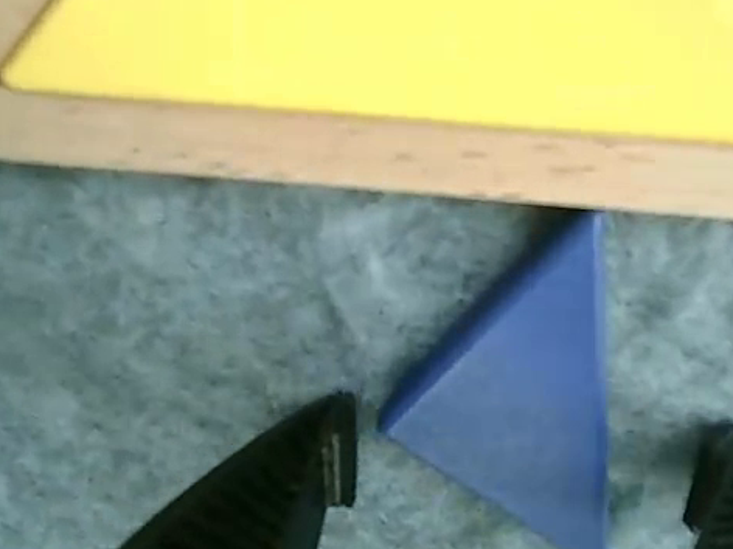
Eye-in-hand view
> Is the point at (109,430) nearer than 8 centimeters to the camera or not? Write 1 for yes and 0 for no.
0
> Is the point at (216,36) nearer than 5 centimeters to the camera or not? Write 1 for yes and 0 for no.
0
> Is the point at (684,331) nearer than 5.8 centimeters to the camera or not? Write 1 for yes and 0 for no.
0
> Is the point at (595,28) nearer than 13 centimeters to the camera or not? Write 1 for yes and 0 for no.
1
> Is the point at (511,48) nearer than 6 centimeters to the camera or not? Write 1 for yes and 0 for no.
0
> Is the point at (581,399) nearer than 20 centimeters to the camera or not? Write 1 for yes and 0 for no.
1
